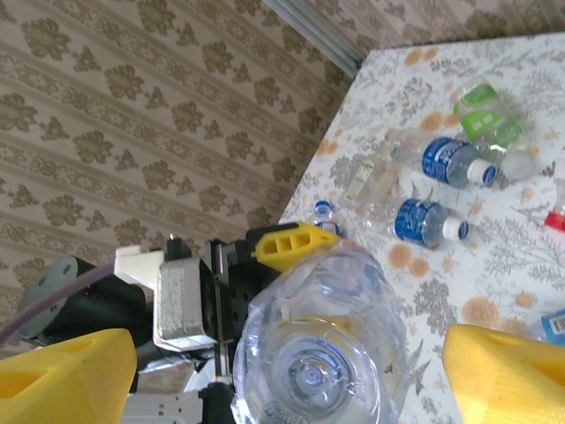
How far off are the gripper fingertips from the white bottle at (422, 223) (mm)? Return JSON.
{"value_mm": 417}
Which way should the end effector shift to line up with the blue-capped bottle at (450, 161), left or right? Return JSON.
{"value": "right"}
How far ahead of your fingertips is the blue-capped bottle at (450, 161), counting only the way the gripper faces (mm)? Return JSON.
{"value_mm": 380}
